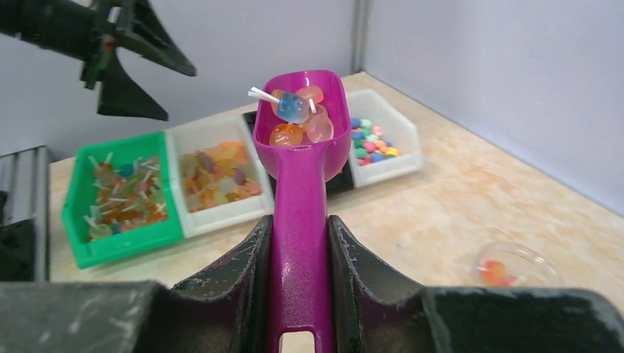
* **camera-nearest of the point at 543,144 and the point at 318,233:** point at 318,233
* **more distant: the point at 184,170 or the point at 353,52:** point at 353,52
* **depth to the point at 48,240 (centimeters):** 43.4
